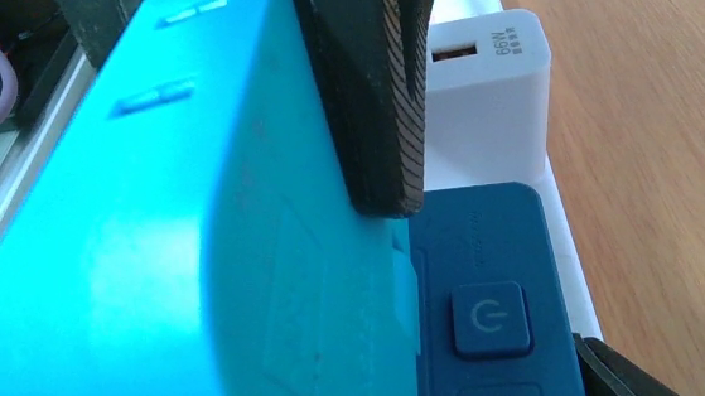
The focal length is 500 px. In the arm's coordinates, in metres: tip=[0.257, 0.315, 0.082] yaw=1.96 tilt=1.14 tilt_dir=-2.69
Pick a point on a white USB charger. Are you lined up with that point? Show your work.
White USB charger: pixel (486, 68)
Where the gripper would land if lowered vertically: (403, 366)
Offset right in the image ≈ 0.023 m
Offset up in the image ≈ 0.075 m
Image right, in the arm's axes = (cos(yaw), sin(yaw)) = (cos(1.96), sin(1.96)) = (-0.379, 0.925)
Image up, in the arm's axes = (-sin(yaw), cos(yaw)) = (-0.925, -0.379)
Move = offset right × image right + offset up × image up = 0.023 × (-0.379, 0.925) + 0.075 × (-0.925, -0.379) = (-0.078, -0.007) m
Target = tip + move = (0.257, 0.315) + (-0.078, -0.007) = (0.179, 0.308) m
Length of the move = √((-0.078)² + (-0.007)²) = 0.078 m
Lined up (within 0.02 m)? 0.078 ≥ 0.02, so no
